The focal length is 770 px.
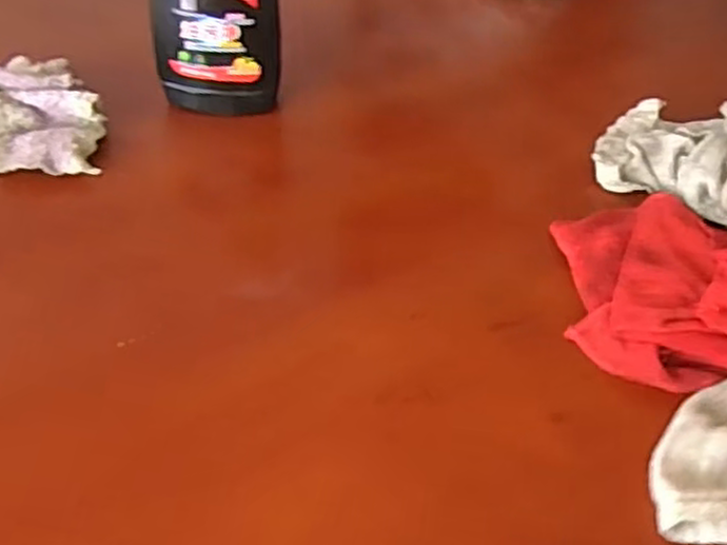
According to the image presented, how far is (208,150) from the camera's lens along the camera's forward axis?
2.021ft

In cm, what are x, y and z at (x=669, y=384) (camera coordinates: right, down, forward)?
(17.8, 6.5, 43.9)

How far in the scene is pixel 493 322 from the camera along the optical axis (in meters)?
0.482

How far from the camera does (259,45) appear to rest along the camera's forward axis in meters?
0.560

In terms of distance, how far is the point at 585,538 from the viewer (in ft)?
1.287

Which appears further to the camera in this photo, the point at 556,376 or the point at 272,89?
the point at 272,89

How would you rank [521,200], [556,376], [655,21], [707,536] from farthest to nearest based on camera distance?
[655,21]
[521,200]
[556,376]
[707,536]

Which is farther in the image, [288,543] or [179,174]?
[179,174]

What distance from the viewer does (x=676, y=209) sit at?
51.9 cm

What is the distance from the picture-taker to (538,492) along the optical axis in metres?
0.409

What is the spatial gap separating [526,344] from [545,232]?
103 mm

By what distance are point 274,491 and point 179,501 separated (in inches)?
1.83

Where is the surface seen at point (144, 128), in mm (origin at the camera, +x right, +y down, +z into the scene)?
(-164, -110, 595)

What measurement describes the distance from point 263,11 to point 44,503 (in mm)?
339

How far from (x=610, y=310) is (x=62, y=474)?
0.313m

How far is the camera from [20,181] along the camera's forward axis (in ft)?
1.775

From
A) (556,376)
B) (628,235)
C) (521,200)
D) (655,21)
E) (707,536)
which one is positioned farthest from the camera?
(655,21)

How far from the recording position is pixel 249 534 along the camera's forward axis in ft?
1.285

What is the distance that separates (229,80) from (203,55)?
0.97 inches

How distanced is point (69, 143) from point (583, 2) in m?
0.521

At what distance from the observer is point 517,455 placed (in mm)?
422

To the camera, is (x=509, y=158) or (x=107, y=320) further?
(x=509, y=158)

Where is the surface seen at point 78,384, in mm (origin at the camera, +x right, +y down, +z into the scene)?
(-152, 59, 432)
